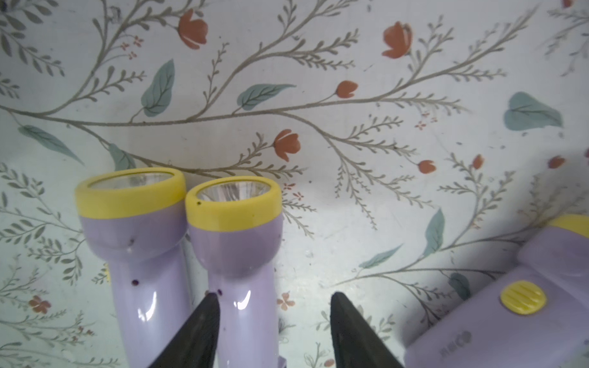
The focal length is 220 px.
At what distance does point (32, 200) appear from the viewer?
0.402ft

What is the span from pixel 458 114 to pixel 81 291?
253mm

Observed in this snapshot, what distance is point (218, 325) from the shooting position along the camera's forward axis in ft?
0.29

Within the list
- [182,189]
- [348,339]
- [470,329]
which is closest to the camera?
[348,339]

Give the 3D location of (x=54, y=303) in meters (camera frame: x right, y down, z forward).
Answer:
(-0.168, 0.079, 0.139)

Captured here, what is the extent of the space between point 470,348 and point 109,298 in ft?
0.72

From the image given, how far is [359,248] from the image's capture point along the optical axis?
0.436ft

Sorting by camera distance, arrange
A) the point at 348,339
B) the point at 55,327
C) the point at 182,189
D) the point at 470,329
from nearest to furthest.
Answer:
the point at 348,339 → the point at 182,189 → the point at 470,329 → the point at 55,327

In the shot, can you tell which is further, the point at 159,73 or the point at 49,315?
the point at 49,315

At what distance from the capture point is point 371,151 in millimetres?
121

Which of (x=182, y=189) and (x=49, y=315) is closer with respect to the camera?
(x=182, y=189)

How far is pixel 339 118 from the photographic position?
117 mm

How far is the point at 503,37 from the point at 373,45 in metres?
0.06

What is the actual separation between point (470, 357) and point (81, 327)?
24.5 cm

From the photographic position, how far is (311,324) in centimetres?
14.4

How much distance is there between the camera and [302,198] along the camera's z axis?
0.13 meters

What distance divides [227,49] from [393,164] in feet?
0.34

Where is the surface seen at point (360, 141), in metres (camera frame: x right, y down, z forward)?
(0.035, -0.022, 0.120)

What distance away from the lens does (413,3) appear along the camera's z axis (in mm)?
106

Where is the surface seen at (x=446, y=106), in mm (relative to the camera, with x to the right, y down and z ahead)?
(78, -38, 117)

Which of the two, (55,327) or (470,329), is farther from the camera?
(55,327)

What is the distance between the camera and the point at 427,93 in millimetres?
115

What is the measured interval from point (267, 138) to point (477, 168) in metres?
0.12
